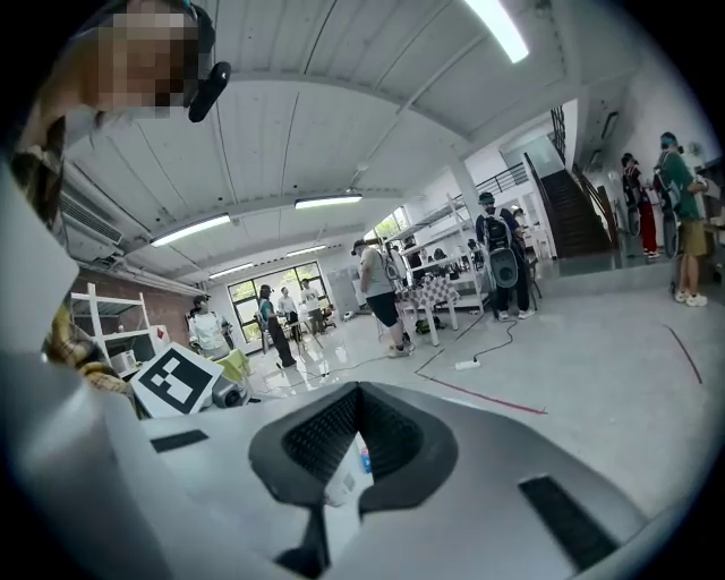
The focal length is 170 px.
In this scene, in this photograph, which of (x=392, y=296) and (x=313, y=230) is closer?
(x=392, y=296)

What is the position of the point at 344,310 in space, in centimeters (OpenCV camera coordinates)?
(-55.8, 43.4, 545.8)

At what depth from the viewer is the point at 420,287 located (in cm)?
200.5

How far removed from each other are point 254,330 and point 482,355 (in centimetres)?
536.0

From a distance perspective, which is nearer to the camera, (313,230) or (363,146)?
(363,146)

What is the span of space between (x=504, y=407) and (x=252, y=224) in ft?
13.848

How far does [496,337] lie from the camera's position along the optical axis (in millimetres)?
1625

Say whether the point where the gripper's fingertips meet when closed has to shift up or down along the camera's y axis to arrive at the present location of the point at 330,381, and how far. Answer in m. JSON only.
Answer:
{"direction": "down", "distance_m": 1.001}

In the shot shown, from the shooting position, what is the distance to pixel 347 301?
216.60 inches

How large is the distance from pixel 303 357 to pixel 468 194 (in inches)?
167.39

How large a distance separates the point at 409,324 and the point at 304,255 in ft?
11.719

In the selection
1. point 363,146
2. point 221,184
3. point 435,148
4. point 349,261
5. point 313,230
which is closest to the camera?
point 221,184

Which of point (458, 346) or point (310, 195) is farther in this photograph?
point (310, 195)

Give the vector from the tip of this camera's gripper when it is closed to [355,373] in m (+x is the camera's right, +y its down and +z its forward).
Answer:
(-0.082, 0.890, 1.924)

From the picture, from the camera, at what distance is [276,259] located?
15.104ft

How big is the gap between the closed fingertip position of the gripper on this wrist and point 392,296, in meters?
2.034

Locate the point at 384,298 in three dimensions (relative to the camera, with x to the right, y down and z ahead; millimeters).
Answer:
(269, 13, 2058)

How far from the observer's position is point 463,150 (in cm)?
207.3

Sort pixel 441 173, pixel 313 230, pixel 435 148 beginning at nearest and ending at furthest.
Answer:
1. pixel 435 148
2. pixel 441 173
3. pixel 313 230

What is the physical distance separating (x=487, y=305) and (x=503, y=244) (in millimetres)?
1313

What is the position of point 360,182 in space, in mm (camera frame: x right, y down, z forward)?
(-28, -2137, 2847)

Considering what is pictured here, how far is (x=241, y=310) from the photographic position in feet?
14.160

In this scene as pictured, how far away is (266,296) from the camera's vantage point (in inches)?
116.62

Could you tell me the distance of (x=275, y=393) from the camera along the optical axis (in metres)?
2.014

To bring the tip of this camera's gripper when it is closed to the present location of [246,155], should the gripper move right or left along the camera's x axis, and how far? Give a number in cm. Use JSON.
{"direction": "left", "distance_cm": 130.9}

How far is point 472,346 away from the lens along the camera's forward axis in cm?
167.4

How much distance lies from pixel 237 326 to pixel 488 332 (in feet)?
18.880
